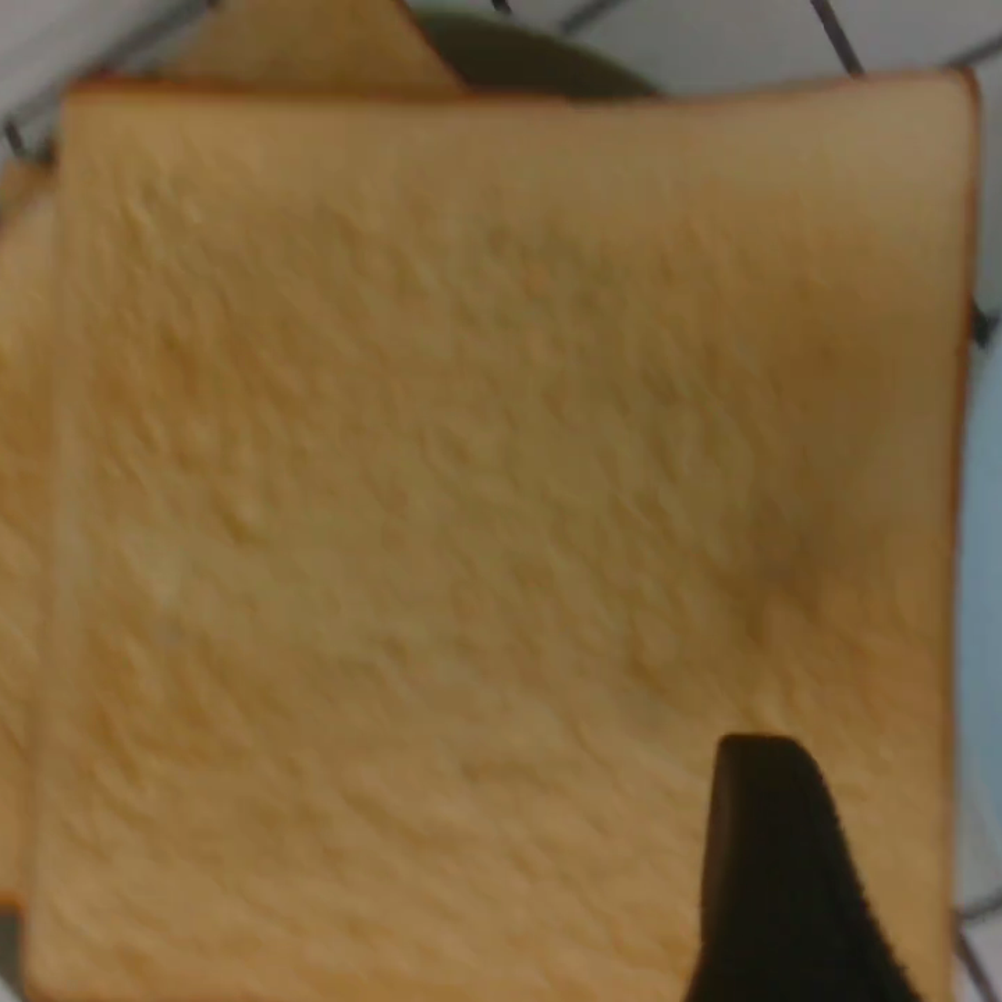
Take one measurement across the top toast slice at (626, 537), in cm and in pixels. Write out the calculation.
Actual span ≈ 12.5 cm
Endpoints: (54, 534), (951, 540)
Span in the image = √((951 - 54)² + (540 - 534)²) = 897 px
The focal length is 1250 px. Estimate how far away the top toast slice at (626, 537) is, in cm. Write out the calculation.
Depth = focal length × actual span / span in the image = 1250 × 12.5 / 897 = 17.4 cm
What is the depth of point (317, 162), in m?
0.18
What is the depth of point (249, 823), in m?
0.18
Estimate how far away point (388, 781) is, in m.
0.17
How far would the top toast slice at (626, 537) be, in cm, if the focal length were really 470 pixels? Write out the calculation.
Depth = focal length × actual span / span in the image = 470 × 12.5 / 897 = 6.5 cm
